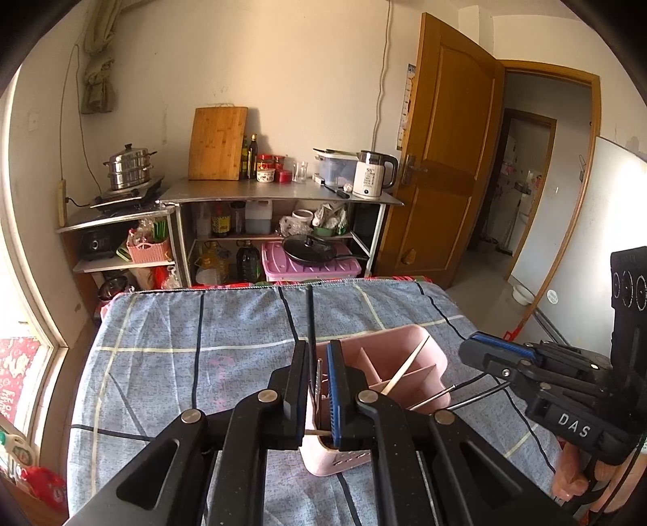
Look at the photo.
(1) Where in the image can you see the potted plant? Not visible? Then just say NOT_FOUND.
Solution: NOT_FOUND
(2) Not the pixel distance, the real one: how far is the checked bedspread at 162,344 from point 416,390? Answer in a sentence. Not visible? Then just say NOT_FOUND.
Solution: The direct distance between the checked bedspread at 162,344 and point 416,390 works out to 385 mm.
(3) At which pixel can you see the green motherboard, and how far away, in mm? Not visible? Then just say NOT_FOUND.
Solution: NOT_FOUND
